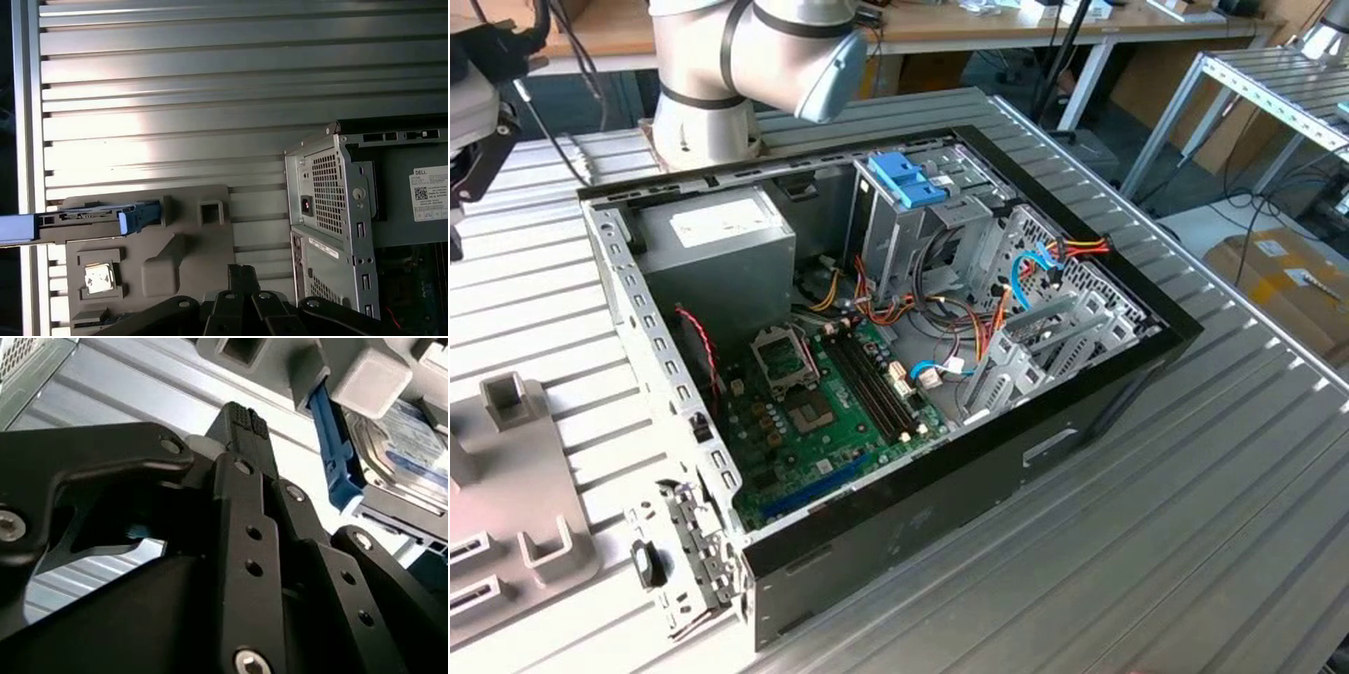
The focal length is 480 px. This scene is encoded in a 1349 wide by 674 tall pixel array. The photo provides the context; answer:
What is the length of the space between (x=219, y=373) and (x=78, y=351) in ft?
0.360

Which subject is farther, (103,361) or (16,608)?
(103,361)

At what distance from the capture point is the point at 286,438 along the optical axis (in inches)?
15.69

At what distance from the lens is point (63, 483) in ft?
0.284

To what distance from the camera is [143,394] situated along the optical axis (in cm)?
37.7

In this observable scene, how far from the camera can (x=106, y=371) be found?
366 mm

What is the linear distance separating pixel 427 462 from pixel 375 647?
22.9 centimetres

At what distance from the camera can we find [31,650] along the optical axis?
6.2 centimetres

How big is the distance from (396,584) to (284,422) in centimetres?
29.3

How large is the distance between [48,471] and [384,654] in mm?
65

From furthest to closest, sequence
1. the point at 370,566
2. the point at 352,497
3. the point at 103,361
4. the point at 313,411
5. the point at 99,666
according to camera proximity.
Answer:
the point at 103,361
the point at 313,411
the point at 352,497
the point at 370,566
the point at 99,666

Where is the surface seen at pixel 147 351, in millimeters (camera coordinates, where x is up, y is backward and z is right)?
(118, -355, -58)

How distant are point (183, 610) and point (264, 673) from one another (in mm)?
19

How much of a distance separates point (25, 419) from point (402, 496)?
12.10 inches

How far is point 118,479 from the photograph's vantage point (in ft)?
0.326

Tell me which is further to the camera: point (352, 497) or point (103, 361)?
point (103, 361)

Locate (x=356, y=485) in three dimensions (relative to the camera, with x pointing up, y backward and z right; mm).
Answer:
(10, -238, 64)

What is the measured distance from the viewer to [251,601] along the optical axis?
7.8 centimetres

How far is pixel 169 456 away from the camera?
0.362ft

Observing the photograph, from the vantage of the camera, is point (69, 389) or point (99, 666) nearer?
point (99, 666)

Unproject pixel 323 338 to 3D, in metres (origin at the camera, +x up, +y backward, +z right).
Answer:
(0.101, -0.283, 0.060)

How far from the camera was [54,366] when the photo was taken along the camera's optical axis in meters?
0.306

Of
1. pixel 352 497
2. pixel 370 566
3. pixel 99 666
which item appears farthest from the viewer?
pixel 352 497
